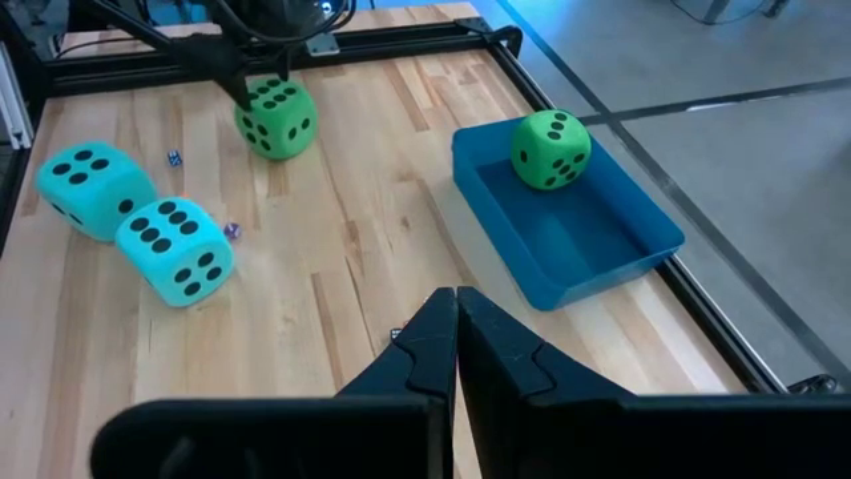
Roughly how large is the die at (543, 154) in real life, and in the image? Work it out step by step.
Real span ≈ 10.2 cm
Endpoints: (521, 178), (577, 121)
Span in the image = √((577 - 521)² + (178 - 121)²) = 80 px
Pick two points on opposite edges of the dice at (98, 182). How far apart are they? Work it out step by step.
Real span ≈ 9.3 cm
Endpoints: (63, 218), (126, 155)
Span in the image = √((126 - 63)² + (218 - 155)²) = 89 px
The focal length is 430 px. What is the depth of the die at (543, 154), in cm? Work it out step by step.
Depth = focal length · real span / span in the image = 430 · 10.2 / 80 = 54.8 cm
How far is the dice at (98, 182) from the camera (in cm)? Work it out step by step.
Depth = focal length · real span / span in the image = 430 · 9.3 / 89 = 44.9 cm
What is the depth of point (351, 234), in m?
0.532
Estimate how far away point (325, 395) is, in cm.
41.3
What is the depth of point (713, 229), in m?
1.753
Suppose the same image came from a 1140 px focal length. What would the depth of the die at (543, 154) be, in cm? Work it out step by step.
Depth = focal length · real span / span in the image = 1140 · 10.2 / 80 = 145.3 cm
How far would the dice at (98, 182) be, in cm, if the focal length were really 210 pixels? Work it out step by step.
Depth = focal length · real span / span in the image = 210 · 9.3 / 89 = 21.9 cm
